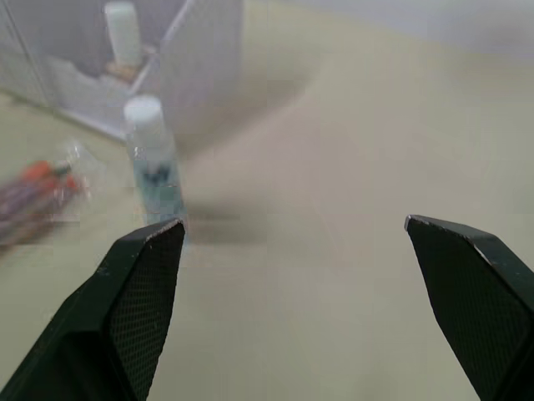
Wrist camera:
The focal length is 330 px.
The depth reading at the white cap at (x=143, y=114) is 7 in.
